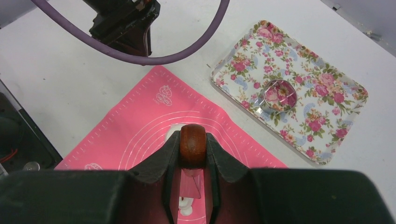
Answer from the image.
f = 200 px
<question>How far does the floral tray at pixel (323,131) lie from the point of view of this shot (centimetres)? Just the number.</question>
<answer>41.9</answer>
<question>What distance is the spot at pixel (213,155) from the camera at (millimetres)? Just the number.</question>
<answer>96</answer>
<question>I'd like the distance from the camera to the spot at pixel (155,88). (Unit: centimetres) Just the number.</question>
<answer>43.2</answer>
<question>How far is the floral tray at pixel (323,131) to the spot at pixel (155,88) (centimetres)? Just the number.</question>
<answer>36.4</answer>
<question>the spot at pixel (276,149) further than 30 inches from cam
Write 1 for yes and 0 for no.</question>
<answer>0</answer>
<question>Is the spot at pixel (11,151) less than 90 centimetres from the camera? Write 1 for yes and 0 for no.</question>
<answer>1</answer>
